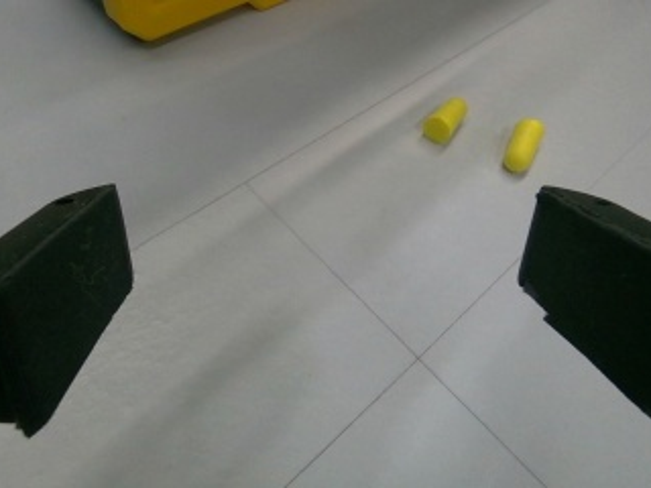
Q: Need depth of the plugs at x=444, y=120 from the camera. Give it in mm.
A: 190 mm
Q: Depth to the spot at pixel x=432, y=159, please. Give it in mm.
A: 191 mm
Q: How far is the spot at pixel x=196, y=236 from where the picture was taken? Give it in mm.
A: 157 mm
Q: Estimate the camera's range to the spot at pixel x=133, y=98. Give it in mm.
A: 190 mm
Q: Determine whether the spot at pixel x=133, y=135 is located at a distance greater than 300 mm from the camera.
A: Nope
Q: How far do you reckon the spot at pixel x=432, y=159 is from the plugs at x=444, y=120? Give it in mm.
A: 17 mm
